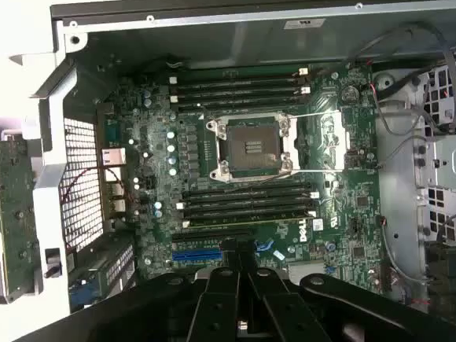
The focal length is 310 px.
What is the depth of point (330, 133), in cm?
33.8
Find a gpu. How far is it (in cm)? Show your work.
Position in the image: (12, 216)
Endpoints: (11, 140), (24, 293)
Span in the image = √((24 − 11)² + (293 − 140)²) = 154 px
Real span ≈ 16.0 cm
Depth = focal length × real span ÷ span in the image = 310 × 16.0 ÷ 154 = 32.2 cm
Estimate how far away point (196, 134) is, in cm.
34.8
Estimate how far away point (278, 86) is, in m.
0.348
